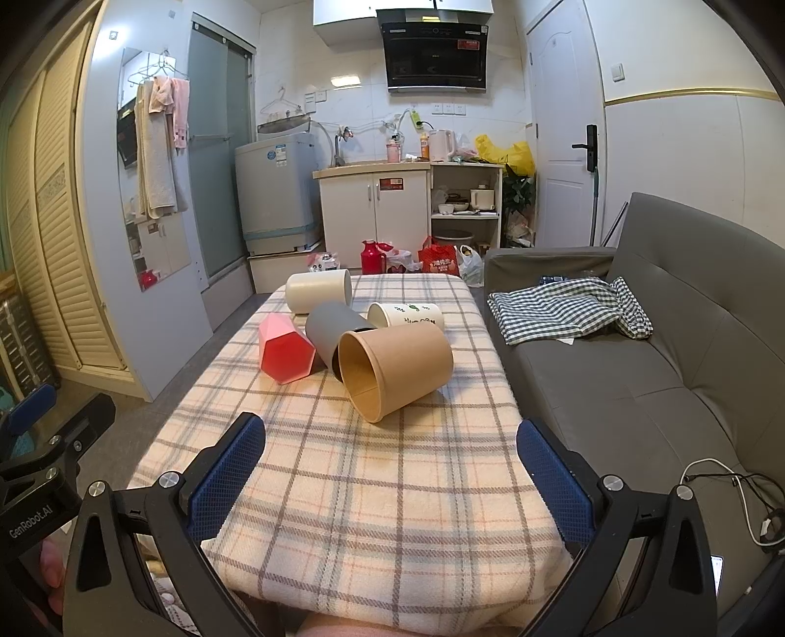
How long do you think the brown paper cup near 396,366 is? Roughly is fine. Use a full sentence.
The actual length of the brown paper cup near 396,366 is close to 12cm.
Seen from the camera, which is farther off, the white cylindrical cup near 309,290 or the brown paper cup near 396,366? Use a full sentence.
Of the white cylindrical cup near 309,290 and the brown paper cup near 396,366, the more distant from the viewpoint is the white cylindrical cup.
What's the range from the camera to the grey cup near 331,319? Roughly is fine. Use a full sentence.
The distance from the camera to the grey cup near 331,319 is 34cm.
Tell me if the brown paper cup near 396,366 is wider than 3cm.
Yes
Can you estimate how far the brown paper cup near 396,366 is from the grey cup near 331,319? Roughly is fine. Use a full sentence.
The 3D distance between the grey cup near 331,319 and the brown paper cup near 396,366 comes to 12cm.
